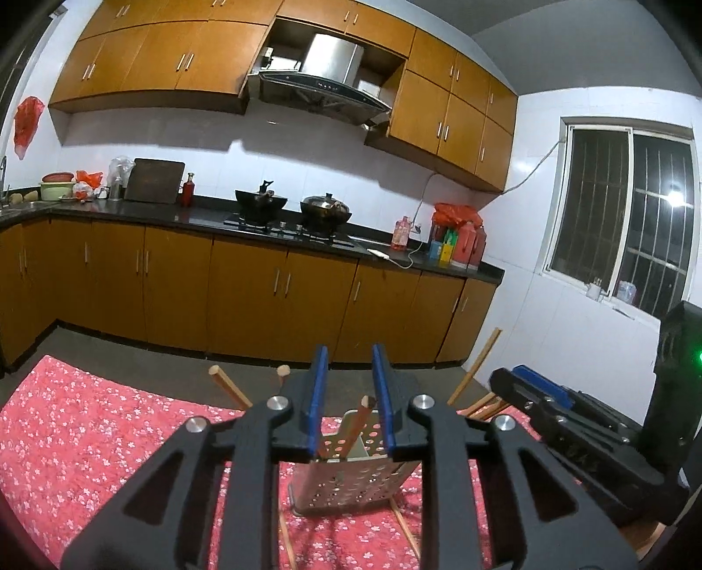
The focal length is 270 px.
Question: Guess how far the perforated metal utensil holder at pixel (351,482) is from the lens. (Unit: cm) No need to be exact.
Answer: 22

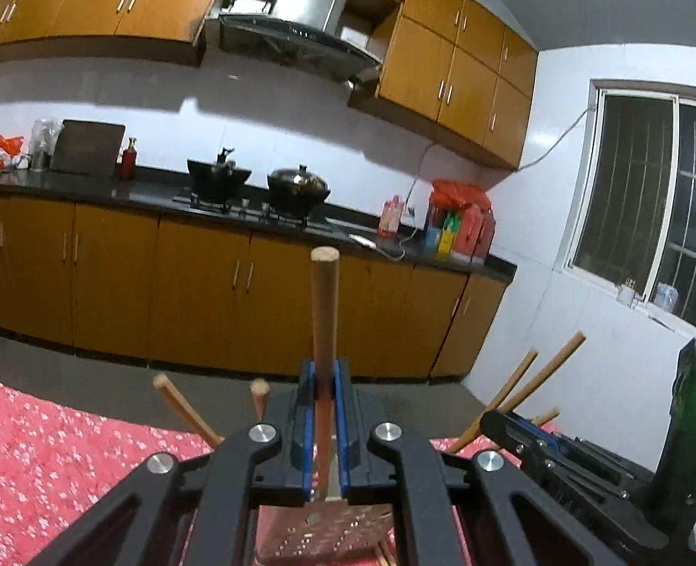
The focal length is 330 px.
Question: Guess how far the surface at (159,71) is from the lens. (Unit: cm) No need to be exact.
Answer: 131

